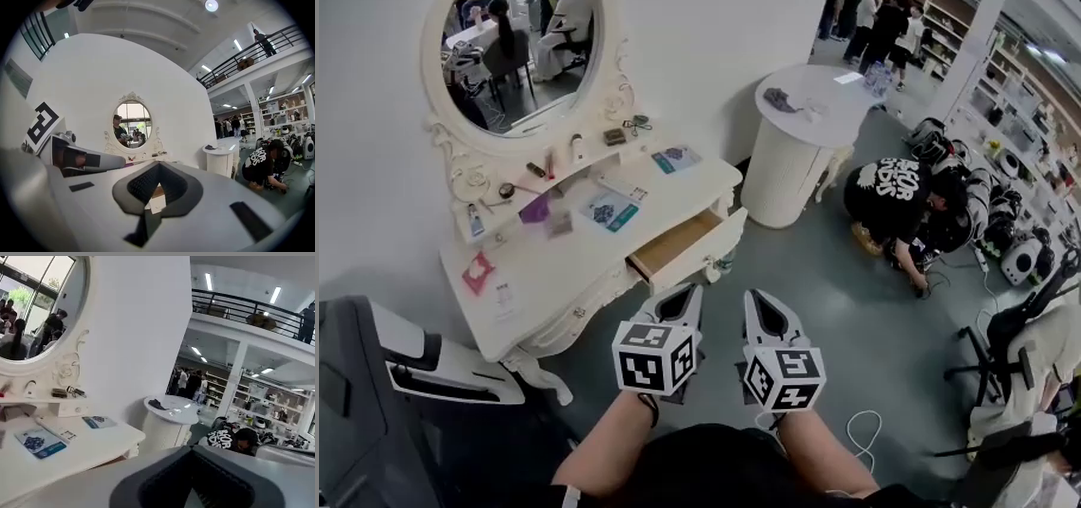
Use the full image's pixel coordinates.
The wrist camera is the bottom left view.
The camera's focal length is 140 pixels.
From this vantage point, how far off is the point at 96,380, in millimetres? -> Roughly 862 millimetres from the viewpoint.
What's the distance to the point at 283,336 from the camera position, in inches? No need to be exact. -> Close to 97 inches.
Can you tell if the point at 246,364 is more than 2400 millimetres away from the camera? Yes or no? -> Yes.
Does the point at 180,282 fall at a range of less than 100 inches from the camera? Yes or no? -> Yes.
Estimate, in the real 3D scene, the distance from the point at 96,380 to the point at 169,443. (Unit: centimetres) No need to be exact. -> About 78 centimetres, straight-line.
